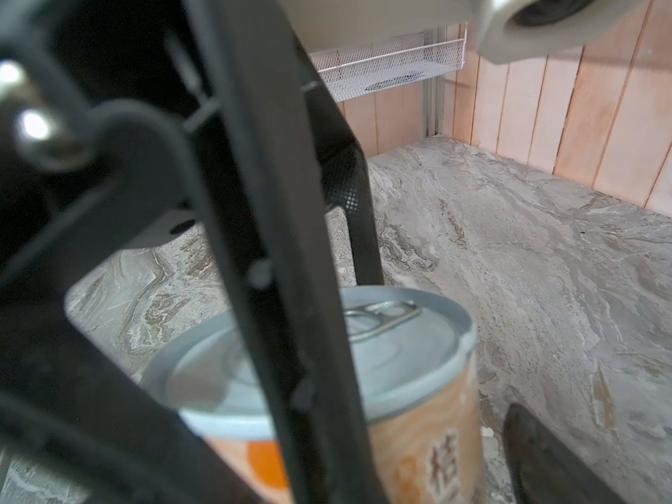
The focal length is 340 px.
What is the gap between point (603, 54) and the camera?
434 millimetres

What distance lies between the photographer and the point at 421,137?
77.8 centimetres

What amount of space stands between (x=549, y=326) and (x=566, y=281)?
0.07 metres

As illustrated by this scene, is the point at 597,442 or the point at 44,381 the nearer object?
the point at 44,381

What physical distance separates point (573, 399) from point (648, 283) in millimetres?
168

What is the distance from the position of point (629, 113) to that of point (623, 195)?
0.11 metres

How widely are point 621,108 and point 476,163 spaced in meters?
0.21

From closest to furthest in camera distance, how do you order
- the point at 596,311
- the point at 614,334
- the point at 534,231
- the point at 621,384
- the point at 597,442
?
1. the point at 597,442
2. the point at 621,384
3. the point at 614,334
4. the point at 596,311
5. the point at 534,231

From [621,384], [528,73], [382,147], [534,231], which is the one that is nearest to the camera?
[621,384]

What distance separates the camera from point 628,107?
42.8 centimetres

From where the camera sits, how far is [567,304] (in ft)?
1.05

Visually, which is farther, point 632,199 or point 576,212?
point 632,199

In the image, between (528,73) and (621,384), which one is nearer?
(621,384)

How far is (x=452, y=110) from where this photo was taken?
70.8cm

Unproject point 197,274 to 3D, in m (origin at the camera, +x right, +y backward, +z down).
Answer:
(-0.179, -0.448, 0.025)

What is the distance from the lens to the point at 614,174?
0.47 metres

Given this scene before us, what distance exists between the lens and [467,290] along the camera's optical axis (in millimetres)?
355

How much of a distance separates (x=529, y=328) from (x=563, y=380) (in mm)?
51

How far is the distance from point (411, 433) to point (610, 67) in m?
0.59

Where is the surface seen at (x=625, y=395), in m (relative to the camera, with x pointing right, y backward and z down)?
(0.218, -0.250, 0.100)

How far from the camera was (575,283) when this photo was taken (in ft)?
1.12

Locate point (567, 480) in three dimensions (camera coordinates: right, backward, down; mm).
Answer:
(47, -70, 44)

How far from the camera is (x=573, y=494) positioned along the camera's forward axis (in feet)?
0.22
